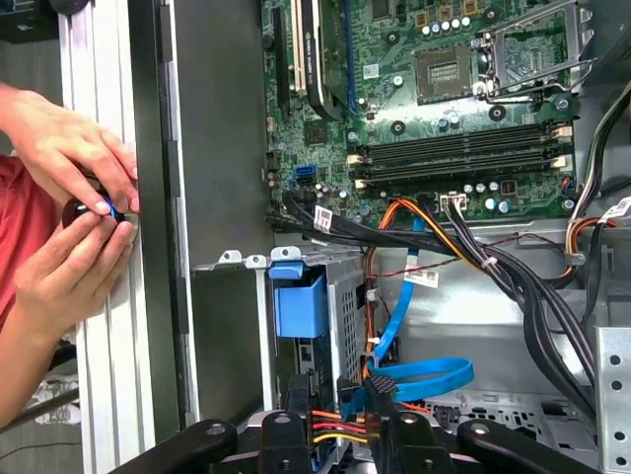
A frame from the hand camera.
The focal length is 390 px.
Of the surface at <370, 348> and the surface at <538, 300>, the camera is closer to the surface at <538, 300>.
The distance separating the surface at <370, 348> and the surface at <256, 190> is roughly 0.16 m.
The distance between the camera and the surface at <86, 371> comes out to 0.48 m.
